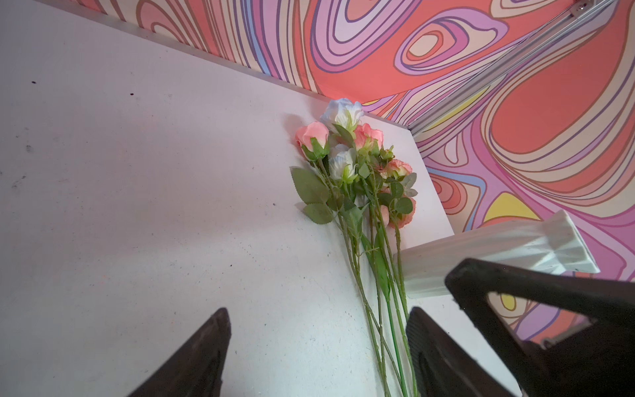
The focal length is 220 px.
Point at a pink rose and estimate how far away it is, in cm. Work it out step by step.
Pixel: (316, 130)
Edges: (300, 147), (328, 135)
Span in the image = sqrt((328 - 300)^2 + (147 - 135)^2) = 30 px
Physical span ≈ 4.9 cm
Depth = focal length * physical span / span in the image = 220 * 4.9 / 30 = 35.9 cm
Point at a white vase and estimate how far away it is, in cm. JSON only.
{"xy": [545, 245], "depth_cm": 25.9}
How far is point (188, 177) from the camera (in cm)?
25.4
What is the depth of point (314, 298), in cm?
29.2
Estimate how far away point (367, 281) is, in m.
0.364
